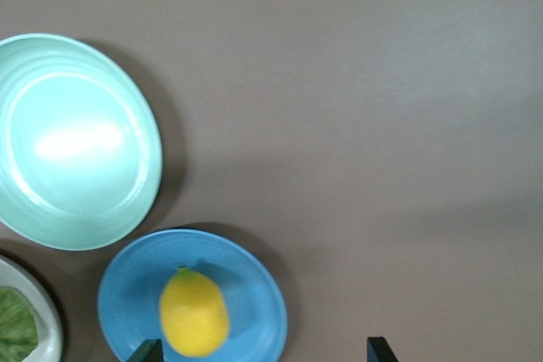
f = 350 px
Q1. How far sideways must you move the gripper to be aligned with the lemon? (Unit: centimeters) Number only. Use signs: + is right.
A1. -7.6

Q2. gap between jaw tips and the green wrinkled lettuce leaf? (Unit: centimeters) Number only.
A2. 35.0

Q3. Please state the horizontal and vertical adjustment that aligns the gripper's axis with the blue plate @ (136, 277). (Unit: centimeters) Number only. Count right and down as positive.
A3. [-14.9, 2.8]

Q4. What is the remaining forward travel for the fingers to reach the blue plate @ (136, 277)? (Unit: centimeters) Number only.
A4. 20.2

